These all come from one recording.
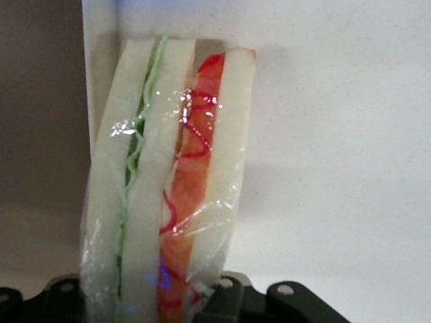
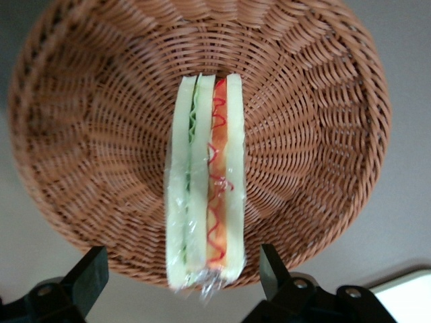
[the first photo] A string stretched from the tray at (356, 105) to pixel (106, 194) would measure 11.5 centimetres.
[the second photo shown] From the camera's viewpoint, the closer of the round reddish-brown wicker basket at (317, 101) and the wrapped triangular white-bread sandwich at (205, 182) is the wrapped triangular white-bread sandwich.
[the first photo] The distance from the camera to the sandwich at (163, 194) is 10.7 centimetres.
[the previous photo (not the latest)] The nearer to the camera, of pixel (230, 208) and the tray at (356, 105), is pixel (230, 208).
